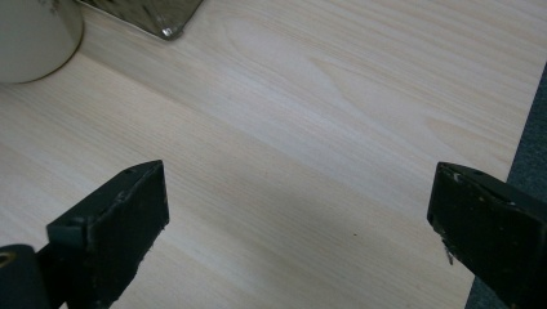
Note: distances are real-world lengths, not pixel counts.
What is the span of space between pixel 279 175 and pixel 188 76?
0.307 ft

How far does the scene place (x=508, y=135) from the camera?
181mm

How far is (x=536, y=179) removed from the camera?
2.655 ft

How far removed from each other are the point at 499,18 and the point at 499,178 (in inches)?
4.75

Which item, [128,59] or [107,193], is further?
[128,59]

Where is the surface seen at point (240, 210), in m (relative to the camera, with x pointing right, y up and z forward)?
(-0.020, -0.034, 0.170)

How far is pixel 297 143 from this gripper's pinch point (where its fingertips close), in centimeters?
7.0

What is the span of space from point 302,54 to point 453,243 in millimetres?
154

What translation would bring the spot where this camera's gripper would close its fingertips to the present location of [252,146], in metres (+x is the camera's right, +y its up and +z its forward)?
(-0.022, 0.012, 0.068)

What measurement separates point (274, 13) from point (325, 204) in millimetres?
143

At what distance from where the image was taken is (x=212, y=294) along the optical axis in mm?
159

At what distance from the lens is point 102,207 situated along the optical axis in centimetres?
6.4

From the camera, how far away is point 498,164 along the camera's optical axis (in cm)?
17.6

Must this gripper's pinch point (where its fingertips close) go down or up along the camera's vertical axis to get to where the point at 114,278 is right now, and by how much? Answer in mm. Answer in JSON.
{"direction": "down", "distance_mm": 23}

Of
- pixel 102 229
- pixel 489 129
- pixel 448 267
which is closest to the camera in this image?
pixel 102 229

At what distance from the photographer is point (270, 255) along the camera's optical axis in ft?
0.537

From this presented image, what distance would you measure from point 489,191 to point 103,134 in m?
0.202

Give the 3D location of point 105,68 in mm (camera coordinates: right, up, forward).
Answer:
(-118, 60, 196)

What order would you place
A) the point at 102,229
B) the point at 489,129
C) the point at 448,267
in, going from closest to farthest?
the point at 102,229 → the point at 448,267 → the point at 489,129

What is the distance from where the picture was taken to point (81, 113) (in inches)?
7.38

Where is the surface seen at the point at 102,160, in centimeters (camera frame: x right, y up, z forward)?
(-10.9, -0.4, 17.9)

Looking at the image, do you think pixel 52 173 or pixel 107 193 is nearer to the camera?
pixel 107 193

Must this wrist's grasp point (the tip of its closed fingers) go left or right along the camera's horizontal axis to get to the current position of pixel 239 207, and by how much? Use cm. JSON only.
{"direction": "left", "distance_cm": 2.9}

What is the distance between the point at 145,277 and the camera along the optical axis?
0.161 metres

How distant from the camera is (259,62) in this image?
0.196m

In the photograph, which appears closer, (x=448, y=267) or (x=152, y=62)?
(x=448, y=267)

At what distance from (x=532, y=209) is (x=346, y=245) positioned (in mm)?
110
